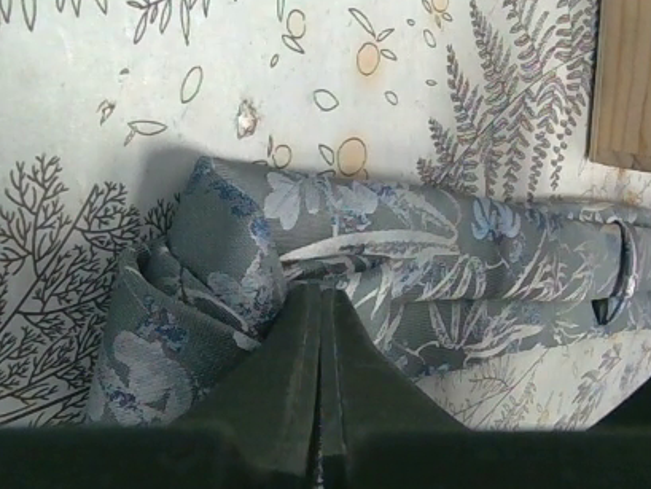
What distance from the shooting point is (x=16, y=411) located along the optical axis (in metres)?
0.118

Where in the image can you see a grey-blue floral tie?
[486, 262]

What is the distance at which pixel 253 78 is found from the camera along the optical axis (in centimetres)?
13.9

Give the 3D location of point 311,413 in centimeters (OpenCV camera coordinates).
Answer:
(-0.2, 2.0, 8.3)

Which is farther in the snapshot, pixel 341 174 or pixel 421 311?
pixel 421 311

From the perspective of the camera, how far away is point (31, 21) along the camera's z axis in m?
0.103

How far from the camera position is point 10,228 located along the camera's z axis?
109 millimetres

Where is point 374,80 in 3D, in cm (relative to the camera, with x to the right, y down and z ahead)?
(1.2, -4.1, 16.9)

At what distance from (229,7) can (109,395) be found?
0.249ft

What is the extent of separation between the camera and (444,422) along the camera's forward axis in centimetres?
7.7

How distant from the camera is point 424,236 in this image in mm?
180

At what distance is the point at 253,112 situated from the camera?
0.142 m

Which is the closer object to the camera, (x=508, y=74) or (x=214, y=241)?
(x=214, y=241)

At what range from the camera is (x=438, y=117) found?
0.195 metres

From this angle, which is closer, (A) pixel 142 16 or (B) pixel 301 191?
(A) pixel 142 16

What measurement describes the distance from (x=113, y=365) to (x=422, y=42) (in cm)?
11.4
